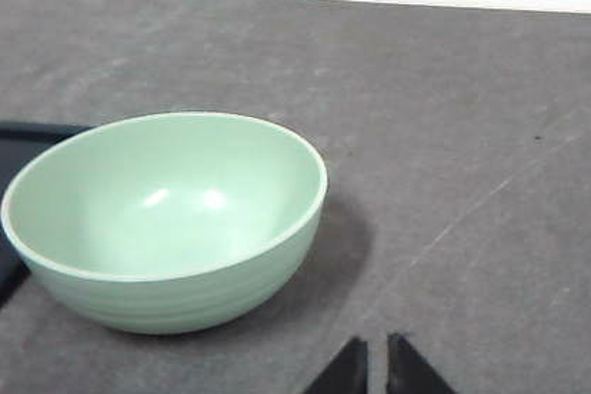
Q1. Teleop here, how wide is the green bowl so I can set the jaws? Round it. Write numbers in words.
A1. twelve centimetres

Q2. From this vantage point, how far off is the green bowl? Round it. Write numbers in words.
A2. thirty-five centimetres

